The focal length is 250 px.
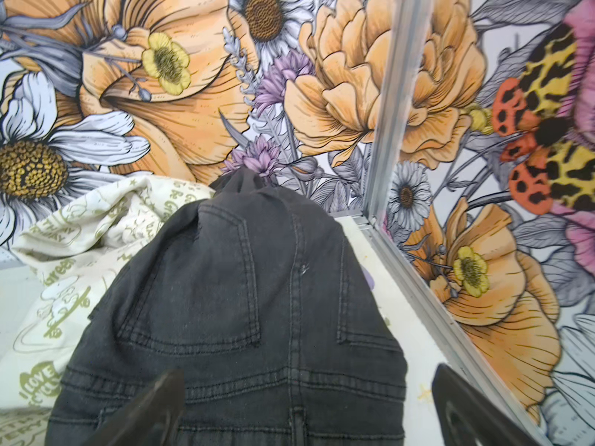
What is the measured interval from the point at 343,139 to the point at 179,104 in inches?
10.81

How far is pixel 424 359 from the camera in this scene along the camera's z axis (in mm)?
279

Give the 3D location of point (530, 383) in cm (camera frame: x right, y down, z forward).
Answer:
(26.8, 17.2, 26.6)

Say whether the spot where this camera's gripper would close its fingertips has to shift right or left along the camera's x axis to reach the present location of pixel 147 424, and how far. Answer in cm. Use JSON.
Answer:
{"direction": "left", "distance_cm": 4.6}

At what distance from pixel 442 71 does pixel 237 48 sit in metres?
0.286

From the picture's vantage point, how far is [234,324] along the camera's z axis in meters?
0.215

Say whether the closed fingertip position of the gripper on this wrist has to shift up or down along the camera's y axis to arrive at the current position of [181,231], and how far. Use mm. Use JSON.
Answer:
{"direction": "up", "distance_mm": 47}

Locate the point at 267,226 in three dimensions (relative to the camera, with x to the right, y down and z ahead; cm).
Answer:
(-2.9, 0.5, 24.4)

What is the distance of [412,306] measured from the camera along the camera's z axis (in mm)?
336

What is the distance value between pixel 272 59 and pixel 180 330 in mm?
357

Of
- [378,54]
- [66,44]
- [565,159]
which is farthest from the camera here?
[378,54]

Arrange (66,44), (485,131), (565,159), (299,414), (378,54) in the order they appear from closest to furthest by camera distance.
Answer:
(299,414)
(565,159)
(485,131)
(66,44)
(378,54)

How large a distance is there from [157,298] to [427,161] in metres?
0.403

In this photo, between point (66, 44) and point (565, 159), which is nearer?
point (565, 159)

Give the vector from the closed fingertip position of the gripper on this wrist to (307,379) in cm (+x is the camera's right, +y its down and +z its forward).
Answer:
(0.5, 6.3, 10.4)

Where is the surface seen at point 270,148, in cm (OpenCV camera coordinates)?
(-4.7, -12.0, 44.8)

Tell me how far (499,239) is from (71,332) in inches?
17.55

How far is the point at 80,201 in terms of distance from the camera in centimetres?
32.1

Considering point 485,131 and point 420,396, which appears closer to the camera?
point 420,396

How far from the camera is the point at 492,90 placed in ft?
0.922

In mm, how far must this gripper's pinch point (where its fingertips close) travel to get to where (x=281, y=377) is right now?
130

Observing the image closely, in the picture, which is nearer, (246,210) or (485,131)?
(246,210)

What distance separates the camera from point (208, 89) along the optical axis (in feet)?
1.253

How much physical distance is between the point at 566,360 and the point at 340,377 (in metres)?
0.236

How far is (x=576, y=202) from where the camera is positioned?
21.5cm

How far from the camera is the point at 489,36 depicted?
279 millimetres

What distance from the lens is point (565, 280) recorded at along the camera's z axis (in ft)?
0.745
